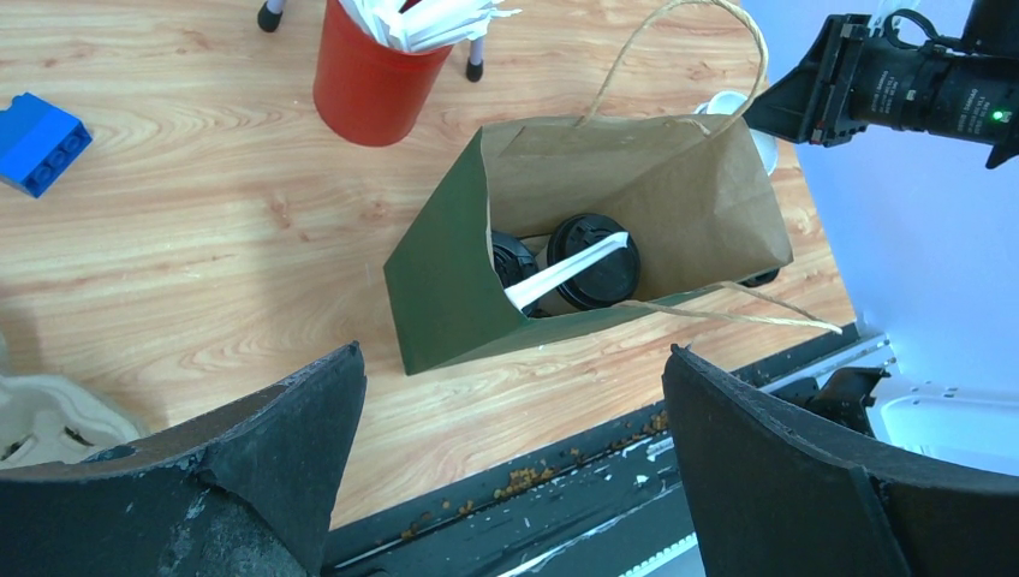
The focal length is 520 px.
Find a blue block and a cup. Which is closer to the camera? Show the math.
Blue block: at (43, 137), depth ≈ 38.6 cm
Cup: at (373, 78), depth ≈ 42.8 cm
Compare the depths: 38.6 < 42.8
Closer: blue block
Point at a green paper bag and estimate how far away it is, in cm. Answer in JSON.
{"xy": [542, 168], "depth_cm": 36.3}
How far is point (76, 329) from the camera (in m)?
0.394
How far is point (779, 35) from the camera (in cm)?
87.9
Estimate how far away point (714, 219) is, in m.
0.399
